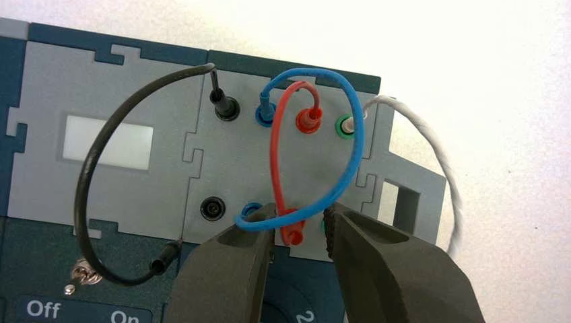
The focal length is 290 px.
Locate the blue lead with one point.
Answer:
[351, 93]

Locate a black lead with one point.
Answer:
[102,149]

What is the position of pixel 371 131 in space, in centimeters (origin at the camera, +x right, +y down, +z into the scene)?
(5.1, -1.8, 16.3)

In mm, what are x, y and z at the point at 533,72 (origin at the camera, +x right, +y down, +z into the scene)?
(224, -81, 252)

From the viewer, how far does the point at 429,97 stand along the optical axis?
0.25 meters

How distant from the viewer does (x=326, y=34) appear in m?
0.25

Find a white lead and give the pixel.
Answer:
(444, 169)

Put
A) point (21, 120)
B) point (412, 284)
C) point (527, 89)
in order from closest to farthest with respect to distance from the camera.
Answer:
point (412, 284) → point (21, 120) → point (527, 89)

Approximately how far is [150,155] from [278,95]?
8.0cm

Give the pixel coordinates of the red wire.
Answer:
(274,155)

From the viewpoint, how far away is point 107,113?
16.0cm

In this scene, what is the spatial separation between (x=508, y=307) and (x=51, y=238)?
0.36 metres

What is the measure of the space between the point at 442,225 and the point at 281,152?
0.18 metres

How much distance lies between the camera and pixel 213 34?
24.5 centimetres

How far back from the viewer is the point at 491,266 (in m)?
0.26

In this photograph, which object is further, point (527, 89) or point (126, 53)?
point (527, 89)

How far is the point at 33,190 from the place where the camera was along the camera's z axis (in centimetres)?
16.0

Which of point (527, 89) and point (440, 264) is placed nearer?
point (440, 264)

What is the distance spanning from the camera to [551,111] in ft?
0.83

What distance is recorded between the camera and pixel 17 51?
157 mm

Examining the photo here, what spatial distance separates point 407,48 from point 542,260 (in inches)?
8.99
